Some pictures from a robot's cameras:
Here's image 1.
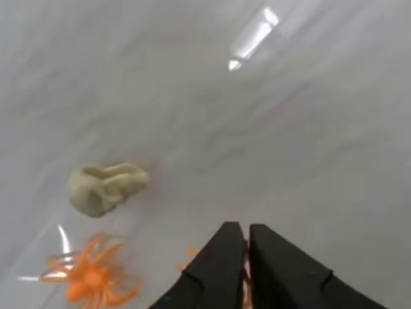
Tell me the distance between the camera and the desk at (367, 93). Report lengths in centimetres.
13.3 centimetres
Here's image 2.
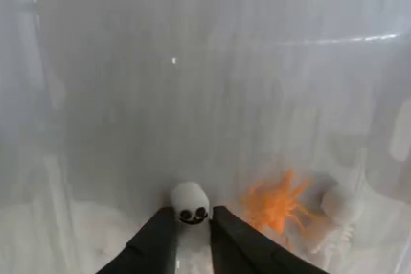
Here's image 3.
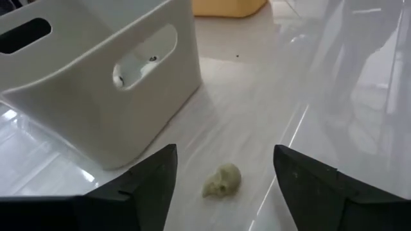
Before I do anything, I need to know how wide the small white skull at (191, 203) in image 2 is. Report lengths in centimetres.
1.1 centimetres
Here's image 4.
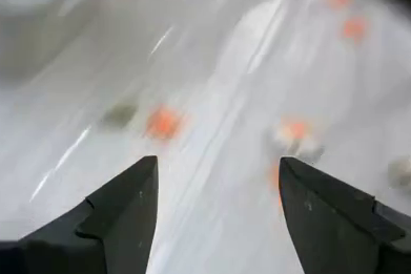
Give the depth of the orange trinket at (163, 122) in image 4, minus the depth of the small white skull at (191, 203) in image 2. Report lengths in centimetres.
16.7 centimetres
